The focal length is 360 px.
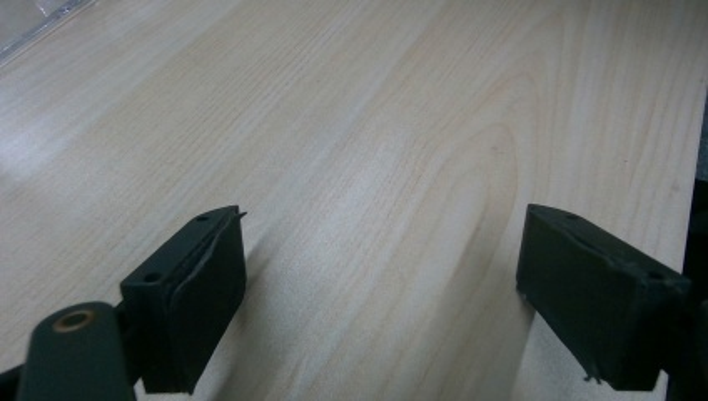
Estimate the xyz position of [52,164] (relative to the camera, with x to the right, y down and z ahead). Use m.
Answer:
(-0.105, -0.013, 0.125)

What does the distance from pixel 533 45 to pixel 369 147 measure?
0.092 metres

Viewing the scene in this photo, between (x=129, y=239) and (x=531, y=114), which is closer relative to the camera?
(x=129, y=239)

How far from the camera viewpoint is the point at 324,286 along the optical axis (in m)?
0.106

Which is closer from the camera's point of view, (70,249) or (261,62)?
(70,249)

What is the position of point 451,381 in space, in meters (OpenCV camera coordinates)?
(0.025, 0.047, 0.094)

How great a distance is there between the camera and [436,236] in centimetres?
11.4

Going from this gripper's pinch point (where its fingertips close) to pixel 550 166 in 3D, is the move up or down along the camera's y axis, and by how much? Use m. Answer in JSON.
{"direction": "up", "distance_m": 0.020}

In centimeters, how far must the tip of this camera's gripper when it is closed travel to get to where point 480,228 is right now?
3.0

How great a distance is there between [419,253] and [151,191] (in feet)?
0.297

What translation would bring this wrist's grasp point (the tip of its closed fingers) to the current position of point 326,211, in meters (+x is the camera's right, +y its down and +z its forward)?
(-0.019, -0.004, 0.004)

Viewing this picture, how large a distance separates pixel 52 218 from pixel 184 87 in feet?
0.213

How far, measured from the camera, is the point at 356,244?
0.367 feet

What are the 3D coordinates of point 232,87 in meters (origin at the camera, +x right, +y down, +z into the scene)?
(-0.048, -0.045, 0.144)

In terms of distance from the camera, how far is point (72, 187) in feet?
0.396

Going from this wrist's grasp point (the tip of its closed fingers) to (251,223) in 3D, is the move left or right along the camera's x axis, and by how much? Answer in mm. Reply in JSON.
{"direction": "left", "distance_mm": 42}

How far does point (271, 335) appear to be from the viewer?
0.099m

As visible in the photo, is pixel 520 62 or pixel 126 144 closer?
pixel 126 144

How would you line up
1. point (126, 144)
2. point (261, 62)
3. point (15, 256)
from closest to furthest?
point (15, 256) → point (126, 144) → point (261, 62)

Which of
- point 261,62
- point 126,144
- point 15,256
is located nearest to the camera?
point 15,256

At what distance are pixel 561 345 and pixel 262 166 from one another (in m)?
0.106

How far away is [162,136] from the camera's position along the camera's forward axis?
0.132 meters

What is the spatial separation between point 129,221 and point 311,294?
64 mm

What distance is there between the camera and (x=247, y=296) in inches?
4.10

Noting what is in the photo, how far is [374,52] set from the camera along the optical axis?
0.507 feet

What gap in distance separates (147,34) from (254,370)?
14.9 centimetres

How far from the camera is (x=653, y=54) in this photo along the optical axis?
0.511 feet
